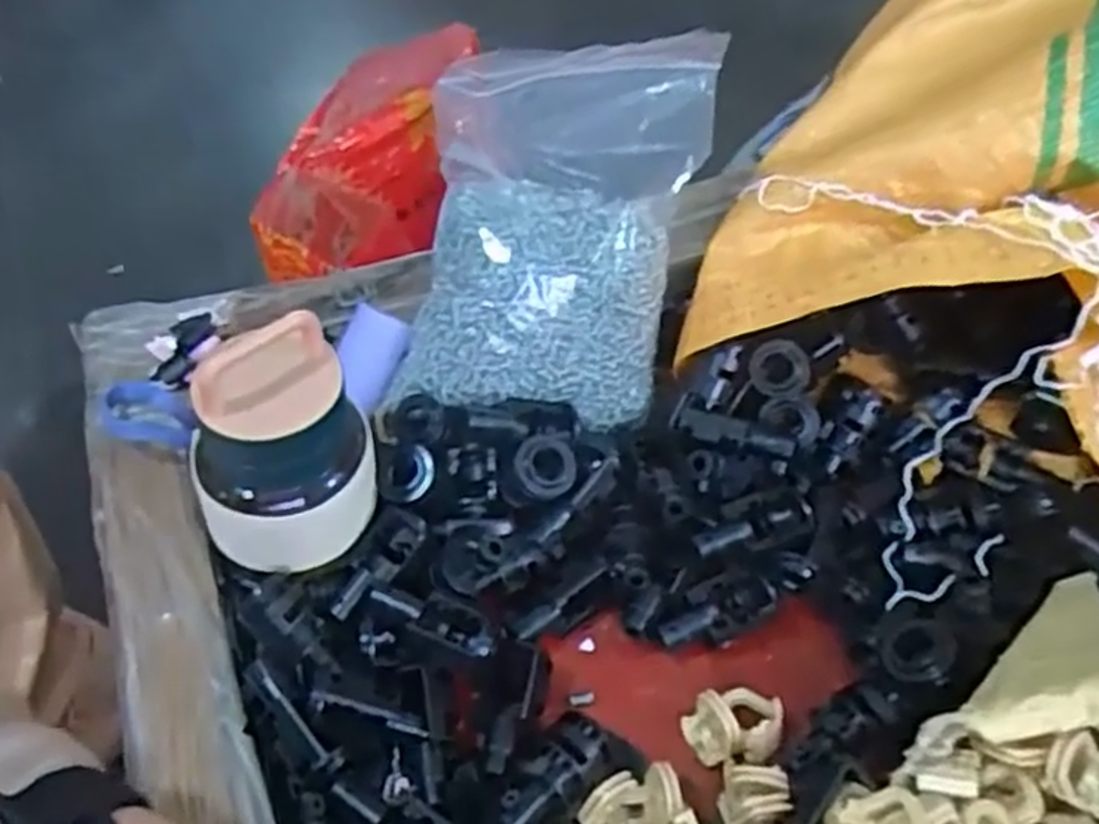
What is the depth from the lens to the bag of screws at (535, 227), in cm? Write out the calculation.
Edges: (656, 39), (592, 427)
Physical size across the line of sight ≈ 19.9 cm
Size in the image = √((656 − 592)² + (427 − 39)²) = 393 px
Focal length ≈ 940 px
Depth = focal length × physical size / size in the image = 940 × 19.9 / 393 = 47.6 cm
